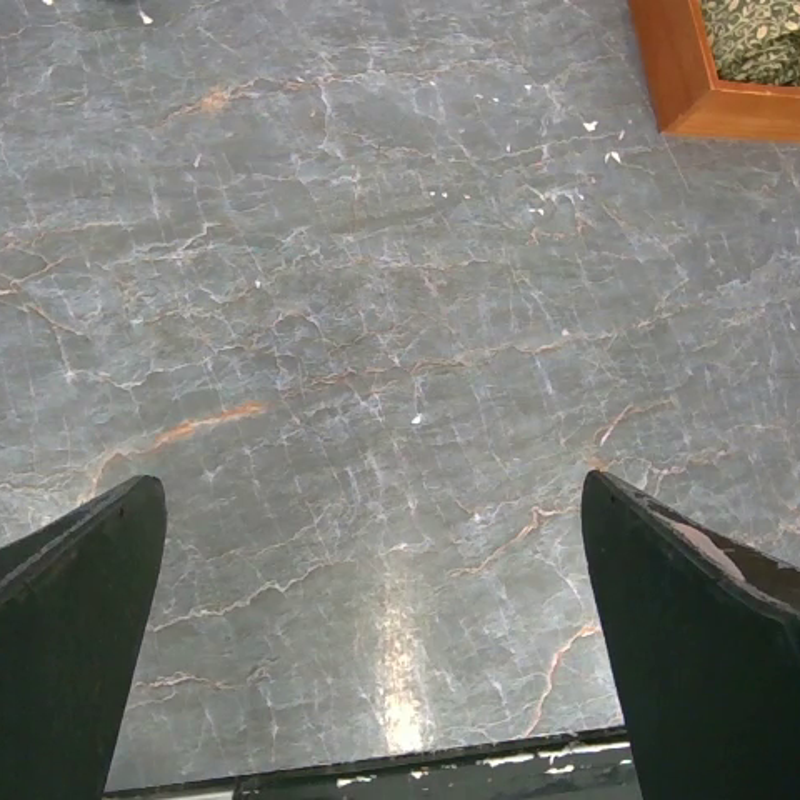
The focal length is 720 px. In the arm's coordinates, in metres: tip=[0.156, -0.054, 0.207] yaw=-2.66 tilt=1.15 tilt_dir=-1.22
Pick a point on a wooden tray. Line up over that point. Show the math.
Wooden tray: pixel (709, 107)
Where the gripper would land: (255, 545)
Error right in the image: about 0.263 m
Error up in the image: about 0.263 m
Image right, in the arm's axes = (cos(yaw), sin(yaw)) = (cos(-2.66), sin(-2.66)) = (-0.886, -0.463)
Image up, in the arm's axes = (-sin(yaw), cos(yaw)) = (0.463, -0.886)
Move = error right * image right + error up * image up = 0.263 * (-0.886, -0.463) + 0.263 * (0.463, -0.886) = (-0.111, -0.355) m
Target = tip + move = (0.156, -0.054) + (-0.111, -0.355) = (0.045, -0.409) m
Distance to move = sqrt((-0.111)^2 + (-0.355)^2) = 0.372 m
Lined up already (within 0.02 m)? 0.372 >= 0.02, so no
